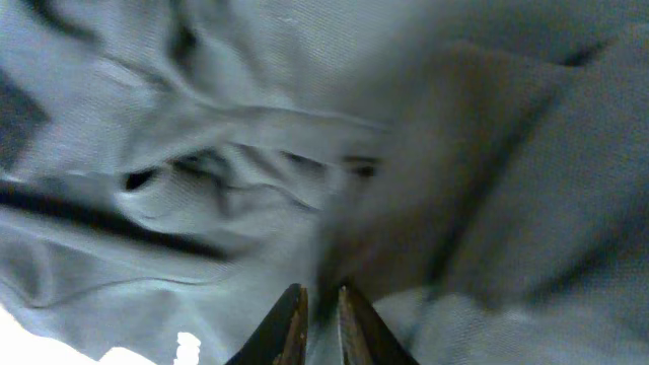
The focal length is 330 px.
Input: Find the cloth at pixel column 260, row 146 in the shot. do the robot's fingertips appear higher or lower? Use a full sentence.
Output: The robot's fingertips are lower in the shot.
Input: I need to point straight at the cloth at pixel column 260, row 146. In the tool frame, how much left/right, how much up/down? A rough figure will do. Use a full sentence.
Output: In the gripper's own frame, pointing the fingers straight at the cloth at pixel column 260, row 146 calls for a shift of 2 centimetres left and 3 centimetres up.
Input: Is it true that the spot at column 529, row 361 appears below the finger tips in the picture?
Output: Yes.
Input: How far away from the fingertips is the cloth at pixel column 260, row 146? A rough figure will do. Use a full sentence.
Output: The distance separating the cloth at pixel column 260, row 146 from the fingertips is 6 centimetres.
